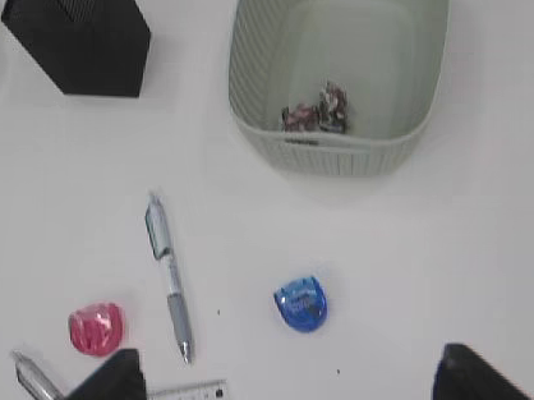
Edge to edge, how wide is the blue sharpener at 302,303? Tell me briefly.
The blue sharpener at 302,303 measures 3.7 centimeters across.
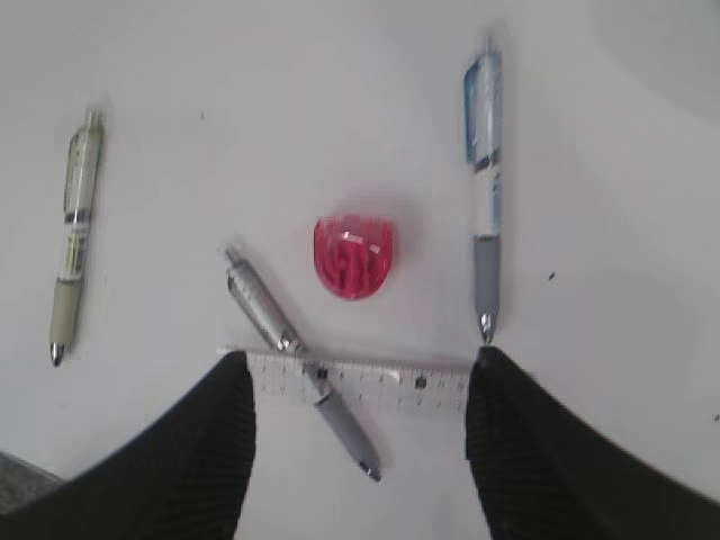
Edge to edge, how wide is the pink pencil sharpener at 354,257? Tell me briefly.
The pink pencil sharpener at 354,257 measures 3.7 centimeters across.
